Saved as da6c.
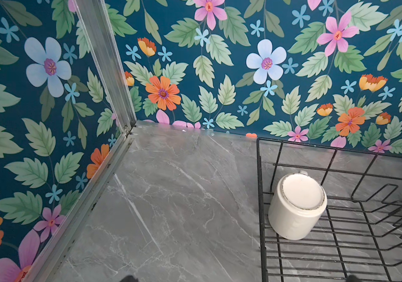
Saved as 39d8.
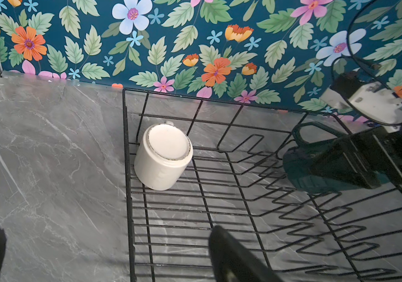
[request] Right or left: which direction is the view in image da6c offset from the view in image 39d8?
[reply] left
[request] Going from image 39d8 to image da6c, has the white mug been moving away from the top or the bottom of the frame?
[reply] the top
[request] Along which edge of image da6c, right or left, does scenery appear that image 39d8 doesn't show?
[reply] left
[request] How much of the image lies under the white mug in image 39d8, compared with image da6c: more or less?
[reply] more
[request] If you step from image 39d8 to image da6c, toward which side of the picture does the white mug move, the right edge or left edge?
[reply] right edge
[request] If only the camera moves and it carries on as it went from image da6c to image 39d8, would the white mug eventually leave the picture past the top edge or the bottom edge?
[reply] the top edge
